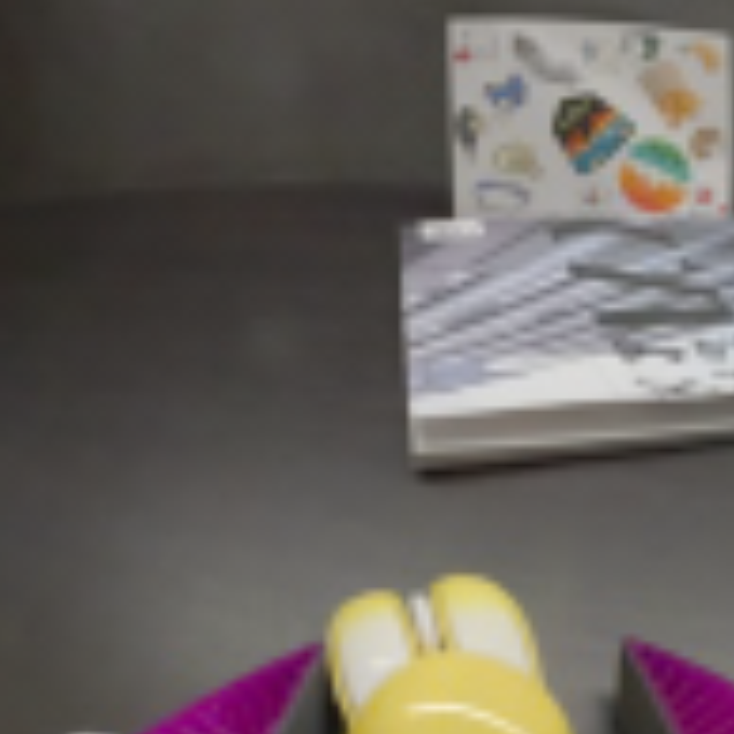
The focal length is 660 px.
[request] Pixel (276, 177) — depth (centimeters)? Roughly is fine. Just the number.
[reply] 59
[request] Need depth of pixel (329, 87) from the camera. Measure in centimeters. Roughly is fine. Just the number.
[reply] 53
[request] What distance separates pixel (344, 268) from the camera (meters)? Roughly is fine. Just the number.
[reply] 0.44
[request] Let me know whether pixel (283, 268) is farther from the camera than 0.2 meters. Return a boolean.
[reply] true
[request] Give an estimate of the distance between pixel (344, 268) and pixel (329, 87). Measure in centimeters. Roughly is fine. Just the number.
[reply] 20
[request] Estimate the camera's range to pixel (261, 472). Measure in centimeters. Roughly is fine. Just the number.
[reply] 28
